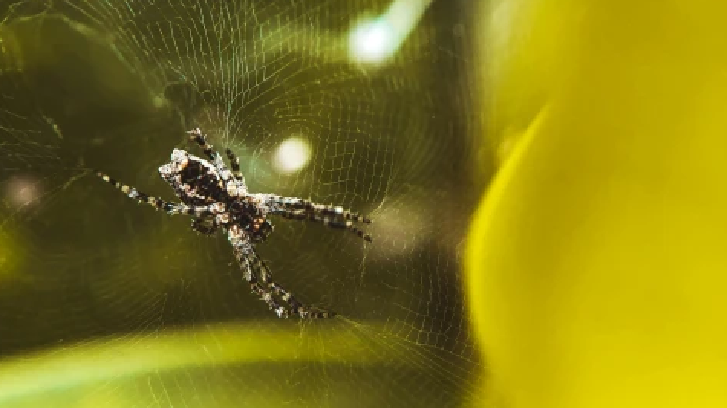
the spider seen at (239, 214) distance from lens (metres): 0.080
Euclidean distance the spot at (547, 399) to the spider seen at (239, 214) (metres): 0.025
the spot at (582, 304) depth (from camera) (metres): 0.078
the spot at (547, 399) observed depth (metres): 0.080
depth at the spot at (75, 187) (metres): 0.080
the spot at (534, 23) distance to camera (metres): 0.079
